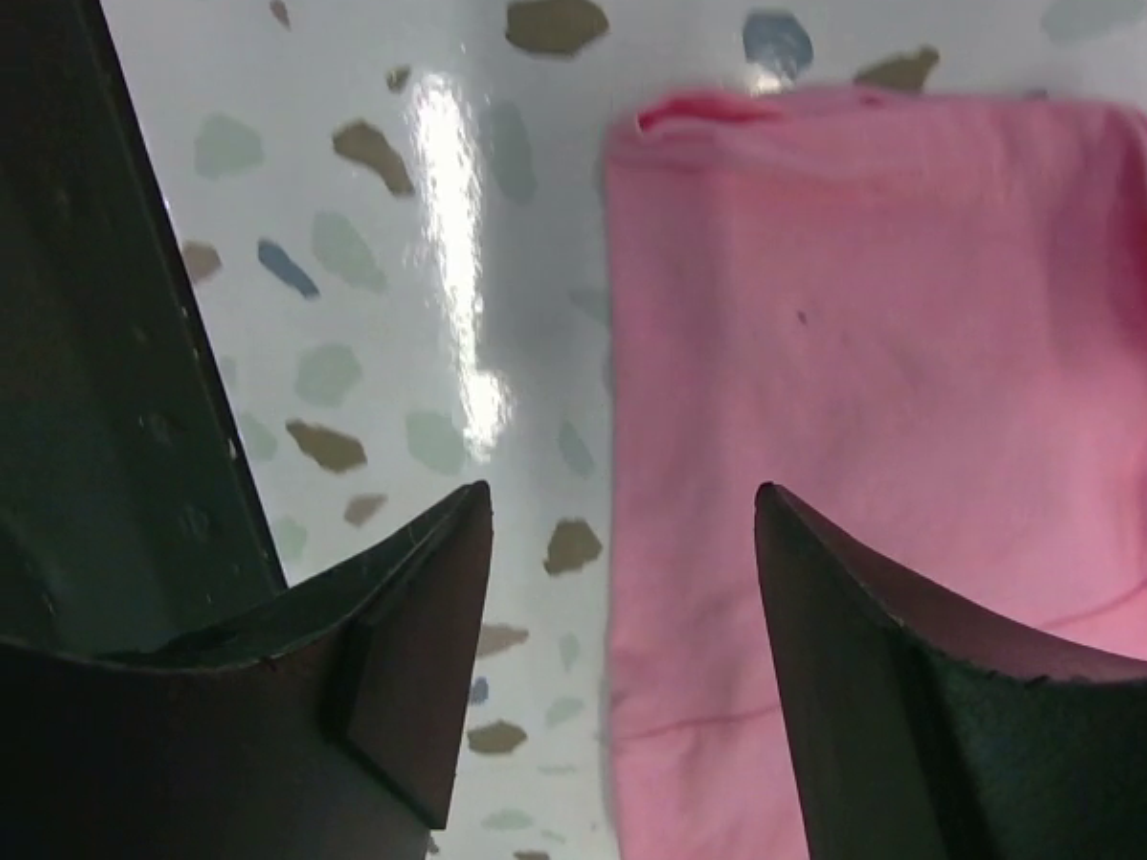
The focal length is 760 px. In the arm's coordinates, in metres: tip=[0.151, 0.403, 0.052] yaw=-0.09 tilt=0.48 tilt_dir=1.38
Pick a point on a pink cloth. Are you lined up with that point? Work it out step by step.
Pink cloth: at (933, 315)
Where the gripper would land: (613, 415)
Offset right in the picture ≈ 0.077 m
Offset up in the picture ≈ 0.025 m
Picture right, in the arm's axes = (cos(yaw), sin(yaw)) = (cos(-0.09), sin(-0.09)) = (0.996, -0.090)
Picture up, in the arm's axes = (-sin(yaw), cos(yaw)) = (0.090, 0.996)
Move = offset right × picture right + offset up × picture up = 0.077 × (0.996, -0.090) + 0.025 × (0.090, 0.996) = (0.079, 0.018) m
Target = tip + move = (0.151, 0.403) + (0.079, 0.018) = (0.230, 0.421) m
Distance to move = √(0.079² + 0.018²) = 0.081 m
Lined up (within 0.02 m)? 0.081 ≥ 0.02, so no
